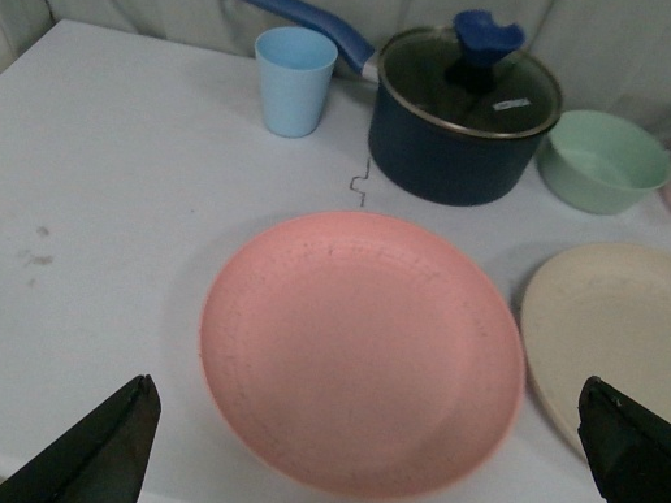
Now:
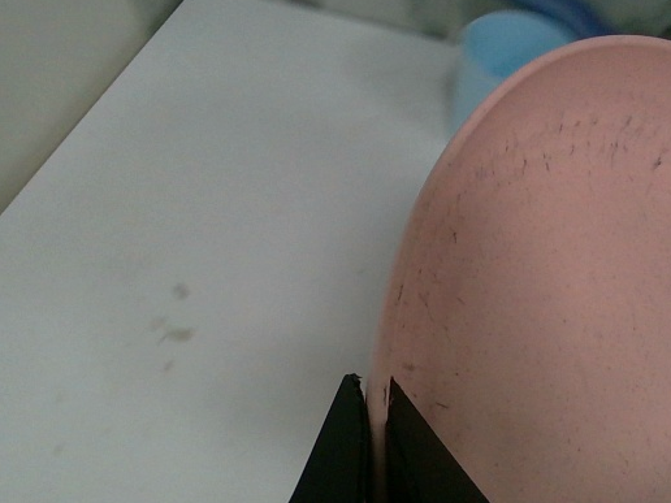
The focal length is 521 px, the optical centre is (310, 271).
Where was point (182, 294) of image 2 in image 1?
[44, 233]
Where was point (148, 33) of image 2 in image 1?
[17, 53]
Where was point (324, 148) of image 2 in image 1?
[165, 132]
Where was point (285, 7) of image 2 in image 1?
[136, 37]
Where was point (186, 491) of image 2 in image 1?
[45, 364]
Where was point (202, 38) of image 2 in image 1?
[65, 58]
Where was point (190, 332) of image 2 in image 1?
[51, 258]
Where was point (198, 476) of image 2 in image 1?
[55, 353]
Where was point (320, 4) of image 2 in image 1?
[163, 35]
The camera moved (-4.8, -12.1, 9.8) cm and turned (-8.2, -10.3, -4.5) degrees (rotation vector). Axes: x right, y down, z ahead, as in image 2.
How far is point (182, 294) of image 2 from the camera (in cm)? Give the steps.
Same point in image 1: (44, 233)
Lens distortion: small
Corrected for the turn = (44, 233) rotated by (8.2, 10.3, 4.5) degrees = (155, 146)
Disparity in y = 146 - 294 = -148 px
Pixels from centre = 146 - 271 = -125 px
Depth = (focal length * move down - pixels from centre * move ahead) / disparity = (521 * (-12.1) - (-125) * 9.8) / (-148) = (-6304.1 - (-1225)) / (-148) = -5079.1 / (-148) = 34.3 cm
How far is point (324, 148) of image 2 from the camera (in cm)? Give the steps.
Same point in image 1: (165, 132)
Lens distortion: small
Corrected for the turn = (165, 132) rotated by (8.2, 10.3, 4.5) degrees = (272, 47)
Disparity in y = 47 - 148 = -101 px
Pixels from centre = 47 - 271 = -224 px
Depth = (focal length * move down - pixels from centre * move ahead) / disparity = (521 * (-12.1) - (-224) * 9.8) / (-101) = (-6304.1 - (-2195.2)) / (-101) = -4108.9 / (-101) = 40.7 cm
